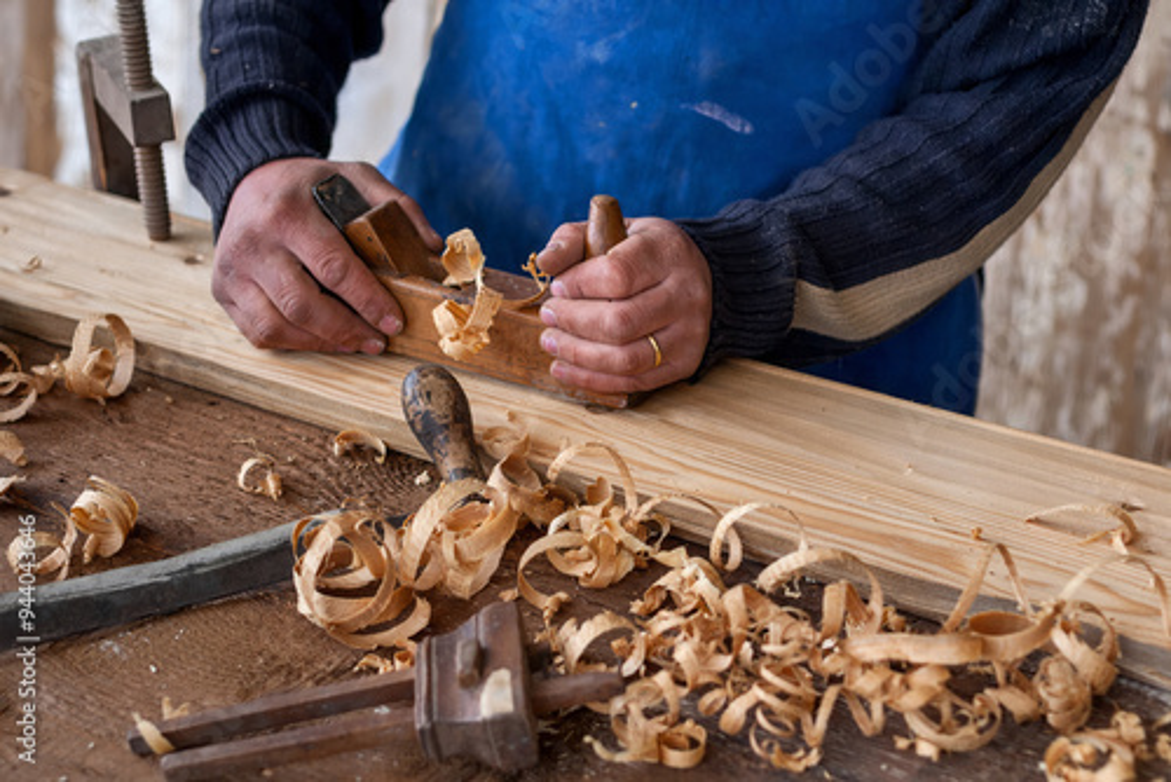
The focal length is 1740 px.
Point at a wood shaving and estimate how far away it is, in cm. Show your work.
Pixel: (485, 303)
Edge pixels: (460, 359), (478, 242)
Size in pixels = √((478 - 460)² + (359 - 242)²) = 118 px
True size ≈ 6.6 cm
Distance from the camera = focal length · true size / size in pixels = 1740 · 6.6 / 118 = 97.3 cm
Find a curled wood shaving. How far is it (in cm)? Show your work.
Pixel: (350, 574)
Edge pixels: (310, 518), (401, 642)
Size in pixels = √((401 - 310)² + (642 - 518)²) = 154 px
True size ≈ 7.4 cm
Distance from the camera = focal length · true size / size in pixels = 1740 · 7.4 / 154 = 83.6 cm
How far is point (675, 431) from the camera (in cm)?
96.0
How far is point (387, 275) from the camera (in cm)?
100.3
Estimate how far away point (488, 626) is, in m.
0.778
